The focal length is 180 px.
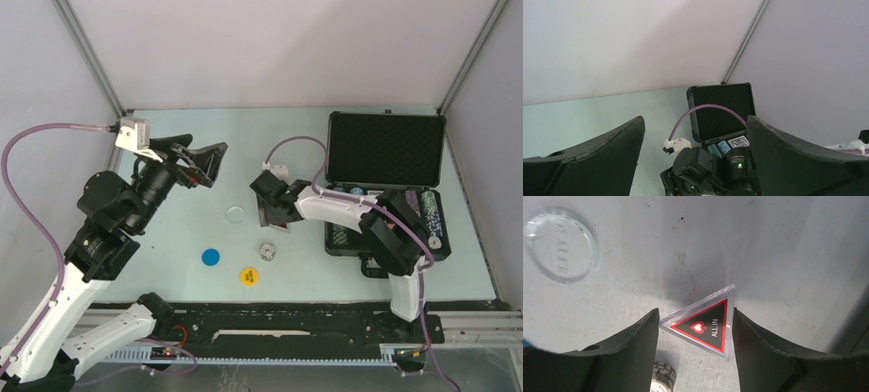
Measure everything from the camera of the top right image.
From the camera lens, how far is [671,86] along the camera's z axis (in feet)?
2.970

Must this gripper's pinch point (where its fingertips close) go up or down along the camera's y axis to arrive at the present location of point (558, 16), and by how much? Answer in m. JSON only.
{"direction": "up", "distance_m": 0.243}

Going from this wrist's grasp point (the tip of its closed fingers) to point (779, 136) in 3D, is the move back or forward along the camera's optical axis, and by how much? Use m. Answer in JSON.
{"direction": "back", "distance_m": 0.054}

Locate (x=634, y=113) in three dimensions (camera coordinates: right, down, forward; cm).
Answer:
(-24.9, 5.9, 70.3)

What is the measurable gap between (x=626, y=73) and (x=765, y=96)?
2.272ft

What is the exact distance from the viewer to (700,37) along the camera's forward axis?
31.07 inches

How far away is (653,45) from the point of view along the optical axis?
69.1 cm

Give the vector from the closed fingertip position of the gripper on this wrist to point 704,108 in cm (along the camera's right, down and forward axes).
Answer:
(2.9, 1.9, 52.0)

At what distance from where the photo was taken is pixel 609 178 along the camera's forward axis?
3.52 inches

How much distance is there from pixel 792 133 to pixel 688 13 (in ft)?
2.371

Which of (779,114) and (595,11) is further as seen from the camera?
(779,114)

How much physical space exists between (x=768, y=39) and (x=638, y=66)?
2.084 ft

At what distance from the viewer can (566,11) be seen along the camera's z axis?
47.7 cm

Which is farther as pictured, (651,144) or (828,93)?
(828,93)

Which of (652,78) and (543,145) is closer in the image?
(543,145)

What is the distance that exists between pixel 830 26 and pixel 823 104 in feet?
0.994

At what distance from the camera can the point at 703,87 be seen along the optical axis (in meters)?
0.671

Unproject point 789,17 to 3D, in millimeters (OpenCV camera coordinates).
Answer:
(413, -359, 772)

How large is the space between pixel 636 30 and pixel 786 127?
800mm

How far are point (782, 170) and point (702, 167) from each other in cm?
24.9

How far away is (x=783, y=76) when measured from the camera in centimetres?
83.9

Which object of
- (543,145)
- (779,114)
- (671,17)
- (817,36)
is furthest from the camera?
(779,114)

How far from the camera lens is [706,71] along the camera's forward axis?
973mm

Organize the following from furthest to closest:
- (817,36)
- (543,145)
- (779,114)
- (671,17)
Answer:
(779,114)
(817,36)
(671,17)
(543,145)

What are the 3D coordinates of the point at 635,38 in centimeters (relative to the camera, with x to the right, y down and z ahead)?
(-22.3, -21.8, 63.1)

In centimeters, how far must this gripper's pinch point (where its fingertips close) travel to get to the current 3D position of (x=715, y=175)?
21.7

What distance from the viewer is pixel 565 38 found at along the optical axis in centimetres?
51.8
